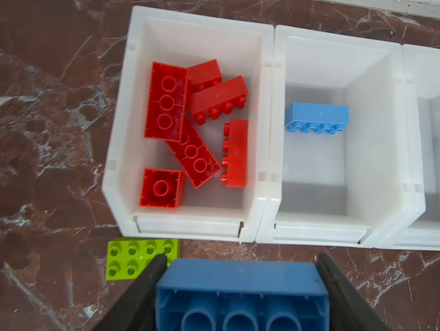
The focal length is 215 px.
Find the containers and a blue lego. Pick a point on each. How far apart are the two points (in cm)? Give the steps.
Containers: at (195, 229), depth ≈ 19.4 cm
Blue lego: at (241, 299), depth ≈ 7.8 cm
Offset in the image plane ≈ 4.6 cm
Depth offset = 19.4 - 7.8 = 11.6 cm
Straight-line distance = sqrt(offset in the image plane^2 + depth offset^2) = sqrt(4.6^2 + 11.6^2) = 12.5 cm
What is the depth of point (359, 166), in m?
0.230
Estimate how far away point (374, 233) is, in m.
0.200
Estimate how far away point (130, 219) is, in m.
0.180
